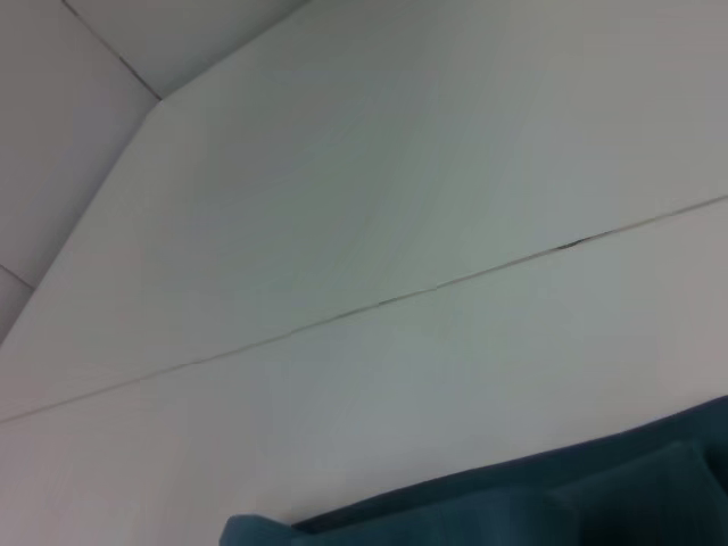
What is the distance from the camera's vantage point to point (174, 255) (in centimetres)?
65.1

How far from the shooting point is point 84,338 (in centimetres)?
65.9

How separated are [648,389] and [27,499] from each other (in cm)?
46.4

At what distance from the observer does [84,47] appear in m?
0.995

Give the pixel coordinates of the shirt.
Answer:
(546,513)

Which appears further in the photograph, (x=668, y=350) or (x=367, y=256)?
(x=367, y=256)

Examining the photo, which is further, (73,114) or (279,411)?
(73,114)

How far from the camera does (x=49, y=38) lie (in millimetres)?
952

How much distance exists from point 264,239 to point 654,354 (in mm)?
349

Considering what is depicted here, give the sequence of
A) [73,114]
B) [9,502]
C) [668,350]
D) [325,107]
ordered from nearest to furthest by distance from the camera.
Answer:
1. [668,350]
2. [9,502]
3. [325,107]
4. [73,114]

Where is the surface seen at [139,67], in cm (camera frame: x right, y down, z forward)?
(-34.6, -31.3, 104.0)

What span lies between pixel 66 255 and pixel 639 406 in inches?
30.47

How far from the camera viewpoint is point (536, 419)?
0.945ft

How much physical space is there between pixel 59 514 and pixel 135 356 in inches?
5.18

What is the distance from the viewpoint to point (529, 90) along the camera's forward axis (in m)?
0.454

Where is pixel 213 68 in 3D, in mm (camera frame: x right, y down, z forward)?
(-229, -302, 1008)

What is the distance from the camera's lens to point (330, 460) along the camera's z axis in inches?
13.70

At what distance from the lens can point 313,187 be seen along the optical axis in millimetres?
561
